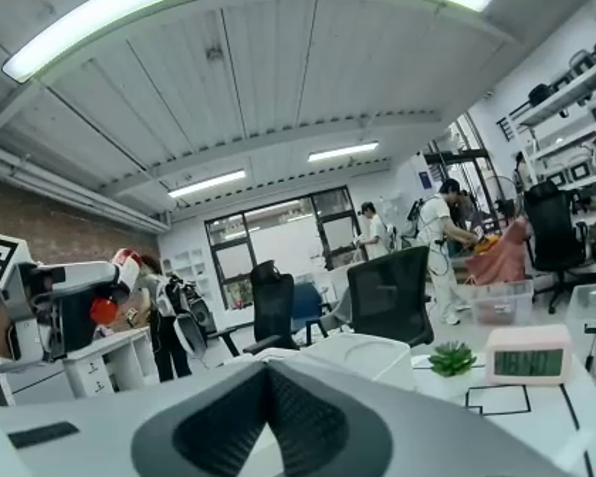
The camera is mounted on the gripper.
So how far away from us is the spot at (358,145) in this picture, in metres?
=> 3.15
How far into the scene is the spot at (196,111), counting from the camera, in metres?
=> 1.98
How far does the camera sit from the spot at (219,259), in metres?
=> 3.95
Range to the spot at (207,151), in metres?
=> 2.66
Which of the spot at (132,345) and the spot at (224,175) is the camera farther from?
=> spot at (224,175)
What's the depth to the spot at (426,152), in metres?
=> 4.83
